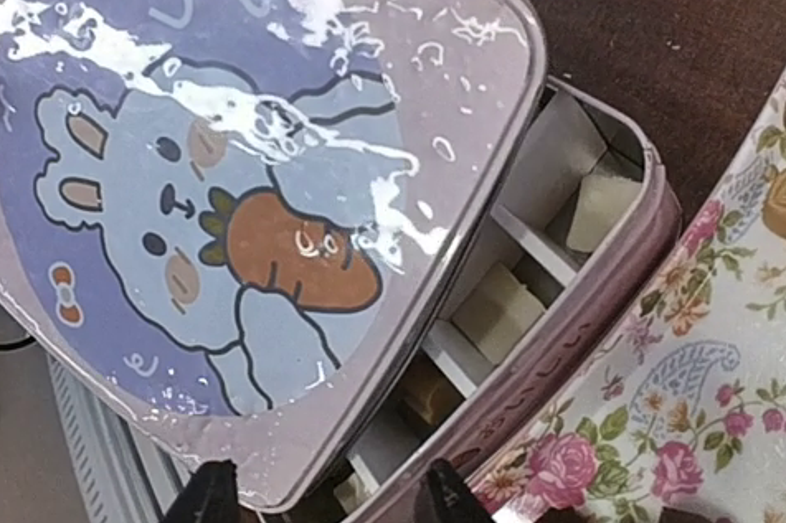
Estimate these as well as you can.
Suppose I mirror this picture across its horizontal axis. Would the pink floral tray at (700, 408) then appear on the left or right?
A: left
B: right
-> B
Trimming one side off the image so that the lid is cut out, which side goes, the right or left?
A: left
B: right
-> A
Which side should I shove the pink floral tray at (700, 408) from, right or left, so it slides out of the frame across the closer side edge?
A: right
B: left
-> B
